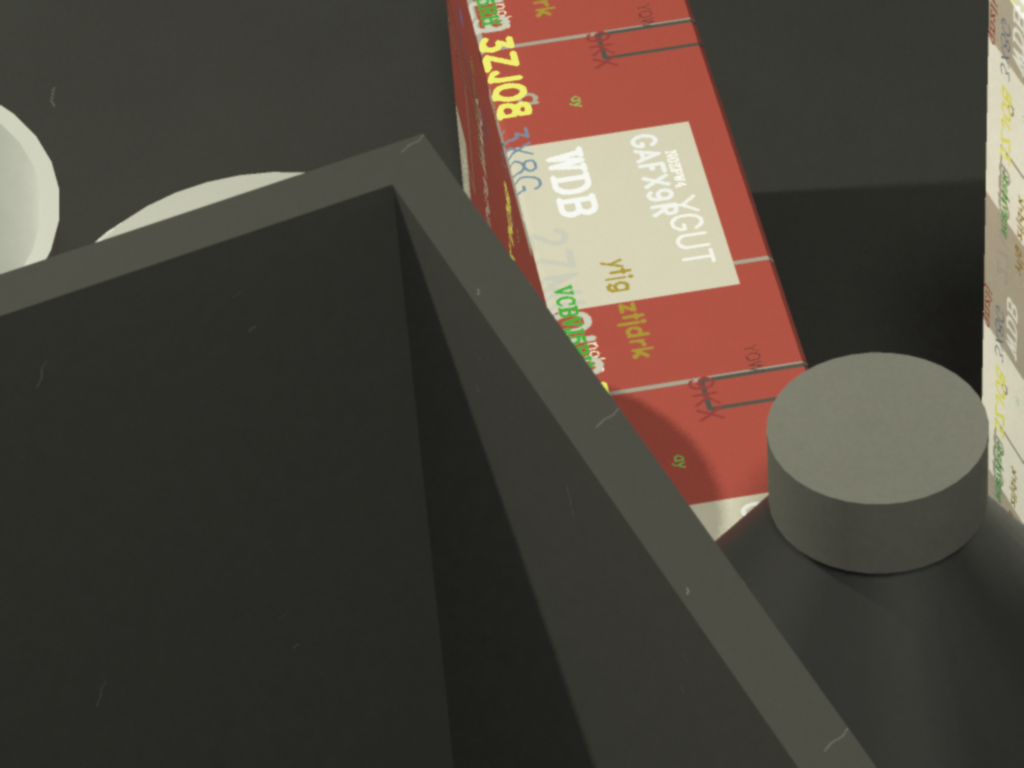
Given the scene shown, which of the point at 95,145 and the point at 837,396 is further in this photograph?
the point at 95,145

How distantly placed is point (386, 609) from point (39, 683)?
0.150 feet

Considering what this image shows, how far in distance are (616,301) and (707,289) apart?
0.58 inches

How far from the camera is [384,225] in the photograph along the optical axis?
48.9 centimetres

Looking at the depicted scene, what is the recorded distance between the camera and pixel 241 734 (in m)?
0.532

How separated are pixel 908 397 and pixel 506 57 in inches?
6.62

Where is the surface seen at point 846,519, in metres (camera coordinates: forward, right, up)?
(0.565, 0.045, -0.018)

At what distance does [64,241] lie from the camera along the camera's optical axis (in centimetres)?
82.4

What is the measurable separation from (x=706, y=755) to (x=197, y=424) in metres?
0.085

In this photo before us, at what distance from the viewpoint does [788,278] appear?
0.803 meters

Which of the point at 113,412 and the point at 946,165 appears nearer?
the point at 113,412

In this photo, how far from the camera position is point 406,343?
0.502 meters

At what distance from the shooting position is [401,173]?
48.7 centimetres

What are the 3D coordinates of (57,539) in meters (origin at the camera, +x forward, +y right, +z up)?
(0.498, -0.053, -0.018)

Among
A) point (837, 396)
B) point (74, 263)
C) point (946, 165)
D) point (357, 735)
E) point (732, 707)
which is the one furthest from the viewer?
point (946, 165)

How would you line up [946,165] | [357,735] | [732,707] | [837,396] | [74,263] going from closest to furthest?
[732,707] → [74,263] → [357,735] → [837,396] → [946,165]

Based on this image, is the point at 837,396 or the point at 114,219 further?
the point at 114,219

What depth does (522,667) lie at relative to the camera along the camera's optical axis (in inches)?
19.80

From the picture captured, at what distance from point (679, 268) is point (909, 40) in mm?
188

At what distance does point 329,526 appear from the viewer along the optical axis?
1.692 ft

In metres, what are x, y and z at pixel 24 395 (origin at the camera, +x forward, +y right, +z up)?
(0.482, -0.055, -0.001)

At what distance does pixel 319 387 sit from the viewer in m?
0.501

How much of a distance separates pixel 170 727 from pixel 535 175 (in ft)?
0.647
